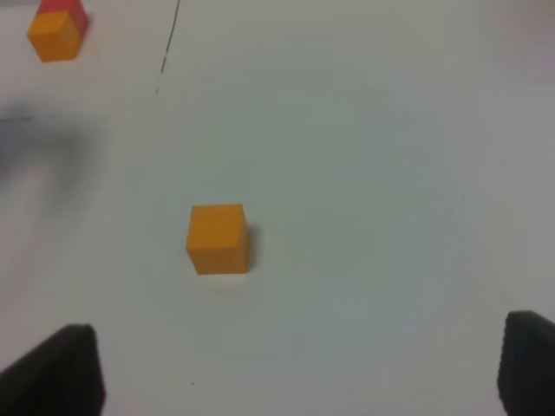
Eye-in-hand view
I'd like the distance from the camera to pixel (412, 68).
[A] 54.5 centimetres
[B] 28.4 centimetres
[A] 54.5 centimetres
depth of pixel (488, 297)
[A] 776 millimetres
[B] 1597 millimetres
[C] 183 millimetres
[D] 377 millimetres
[D] 377 millimetres
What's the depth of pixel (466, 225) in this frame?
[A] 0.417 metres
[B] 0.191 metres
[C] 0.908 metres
[A] 0.417 metres
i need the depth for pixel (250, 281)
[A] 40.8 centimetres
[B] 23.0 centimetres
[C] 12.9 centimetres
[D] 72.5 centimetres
[A] 40.8 centimetres
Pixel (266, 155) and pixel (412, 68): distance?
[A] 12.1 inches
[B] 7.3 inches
[B] 7.3 inches
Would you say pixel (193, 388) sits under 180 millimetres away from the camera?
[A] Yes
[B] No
[B] No
